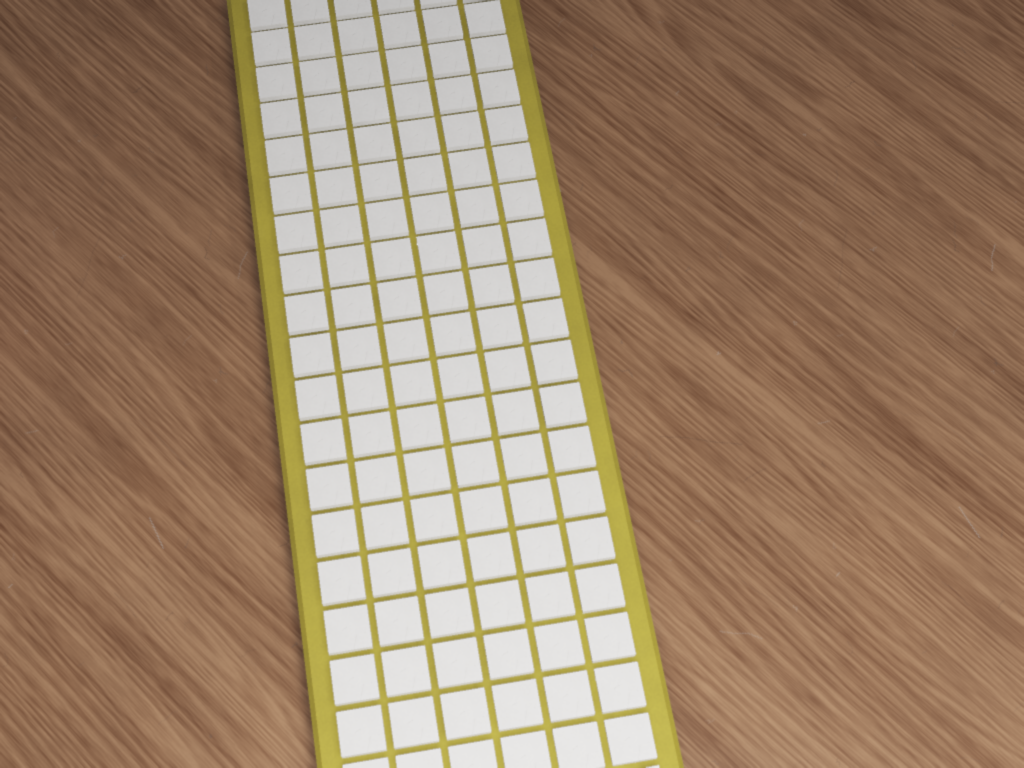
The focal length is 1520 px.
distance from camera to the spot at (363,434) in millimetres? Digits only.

594

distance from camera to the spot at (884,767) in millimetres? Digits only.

561

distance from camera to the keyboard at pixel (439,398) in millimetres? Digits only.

604

